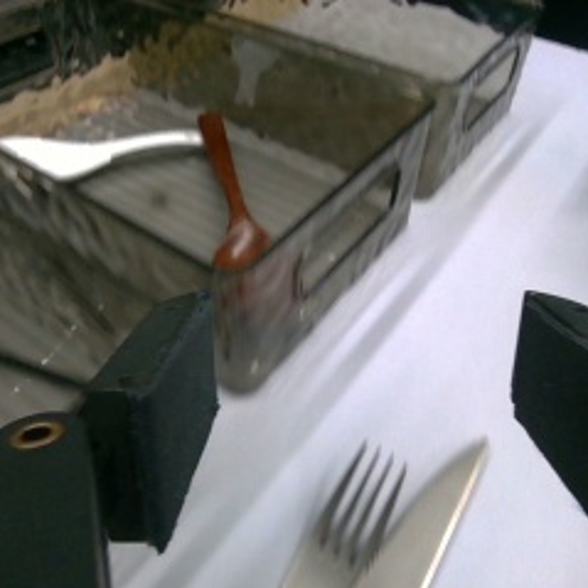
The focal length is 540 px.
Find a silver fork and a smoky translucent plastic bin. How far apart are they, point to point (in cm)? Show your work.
Silver fork: at (340, 547), depth ~ 19.0 cm
Smoky translucent plastic bin: at (75, 70), depth ~ 36.5 cm
Difference in the image plane ~ 30.1 cm
Depth difference = 36.5 - 19.0 = 17.5 cm
Total distance = sqrt(difference in the image plane**2 + depth difference**2) = sqrt(30.1**2 + 17.5**2) = 34.8 cm
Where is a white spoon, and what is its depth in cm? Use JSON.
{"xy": [65, 158], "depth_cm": 31.8}
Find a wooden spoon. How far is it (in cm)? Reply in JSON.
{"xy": [244, 242], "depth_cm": 26.5}
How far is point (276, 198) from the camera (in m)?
0.322
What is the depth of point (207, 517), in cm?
19.5
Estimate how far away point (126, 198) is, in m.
0.317
